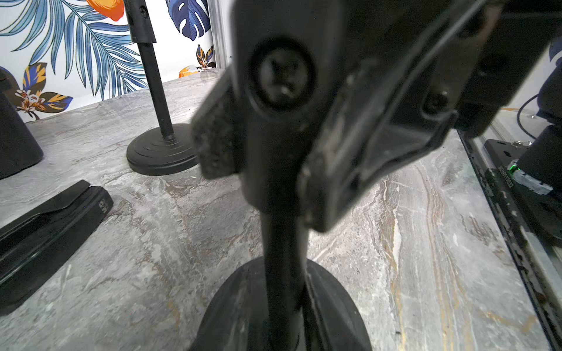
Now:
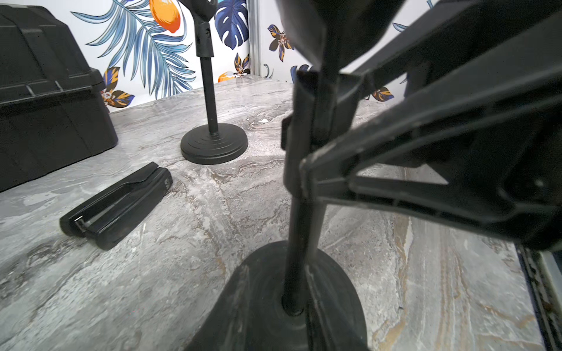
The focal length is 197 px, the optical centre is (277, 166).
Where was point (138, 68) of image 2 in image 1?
[73, 63]
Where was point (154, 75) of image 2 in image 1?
[97, 72]
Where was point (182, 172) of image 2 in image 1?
[127, 188]
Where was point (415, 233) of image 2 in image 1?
[402, 233]
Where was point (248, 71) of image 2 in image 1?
[213, 65]
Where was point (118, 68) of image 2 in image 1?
[44, 65]
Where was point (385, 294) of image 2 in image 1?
[379, 318]
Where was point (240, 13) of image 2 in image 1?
[198, 0]
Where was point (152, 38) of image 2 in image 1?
[88, 27]
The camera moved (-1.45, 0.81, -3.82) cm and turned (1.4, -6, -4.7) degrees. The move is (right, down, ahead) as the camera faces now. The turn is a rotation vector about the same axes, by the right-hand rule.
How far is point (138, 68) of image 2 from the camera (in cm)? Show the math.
Match in image 1: (73, 63)
Lens distortion: small, but non-square pixels can throw off triangulation
Depth by eye ≈ 50.2 cm
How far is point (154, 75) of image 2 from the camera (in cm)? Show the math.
Match in image 1: (97, 72)
Lens distortion: small, but non-square pixels can throw off triangulation
Depth by eye ≈ 53.9 cm
